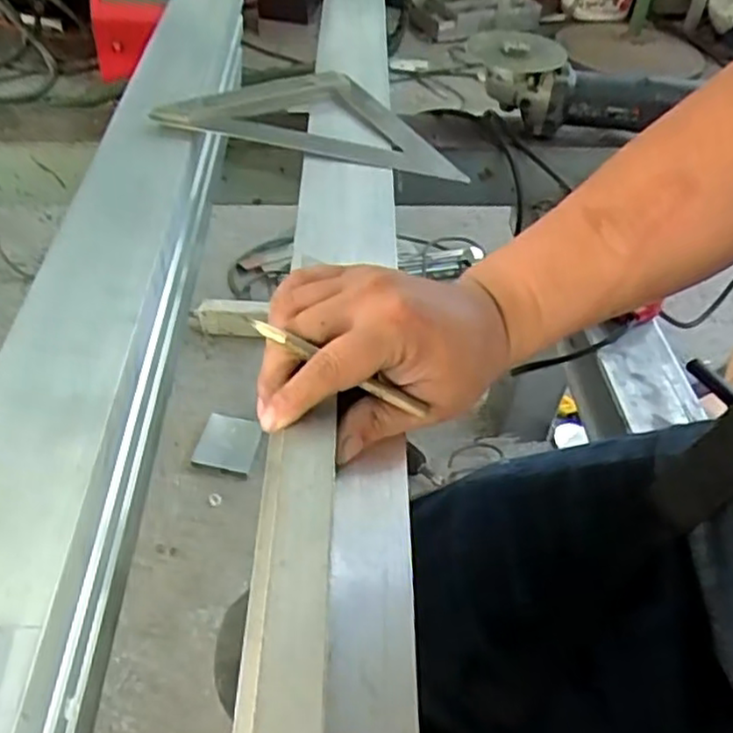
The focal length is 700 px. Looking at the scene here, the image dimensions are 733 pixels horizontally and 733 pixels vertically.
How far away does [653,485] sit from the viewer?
374 mm

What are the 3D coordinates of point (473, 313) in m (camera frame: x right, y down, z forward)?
(0.055, -0.027, 0.361)

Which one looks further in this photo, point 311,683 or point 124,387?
point 124,387

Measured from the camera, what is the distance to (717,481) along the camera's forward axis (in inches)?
13.75

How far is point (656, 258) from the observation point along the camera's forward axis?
37.1cm

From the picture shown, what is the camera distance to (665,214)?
35.6 cm

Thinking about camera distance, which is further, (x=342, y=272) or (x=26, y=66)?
(x=26, y=66)

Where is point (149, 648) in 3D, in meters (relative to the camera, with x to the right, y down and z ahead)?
(-0.247, 0.321, 0.797)

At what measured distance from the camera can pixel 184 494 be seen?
951mm

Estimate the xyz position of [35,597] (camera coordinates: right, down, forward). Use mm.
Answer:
(-138, 96, 291)

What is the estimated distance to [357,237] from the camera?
0.653 metres

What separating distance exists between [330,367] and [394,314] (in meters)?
0.041

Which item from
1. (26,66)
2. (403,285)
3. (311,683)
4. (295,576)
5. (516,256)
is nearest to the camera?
(311,683)

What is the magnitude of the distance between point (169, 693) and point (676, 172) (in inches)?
28.23

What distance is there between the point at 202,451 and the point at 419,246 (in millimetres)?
634

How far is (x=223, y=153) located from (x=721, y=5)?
2367mm

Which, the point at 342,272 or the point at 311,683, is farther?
the point at 342,272

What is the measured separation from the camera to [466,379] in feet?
1.150

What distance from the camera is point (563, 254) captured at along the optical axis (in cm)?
37.7

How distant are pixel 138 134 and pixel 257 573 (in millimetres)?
386

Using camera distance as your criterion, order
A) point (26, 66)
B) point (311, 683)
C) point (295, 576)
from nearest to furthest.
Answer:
point (311, 683)
point (295, 576)
point (26, 66)

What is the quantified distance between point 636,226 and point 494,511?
0.190m

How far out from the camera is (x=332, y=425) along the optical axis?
0.332 m
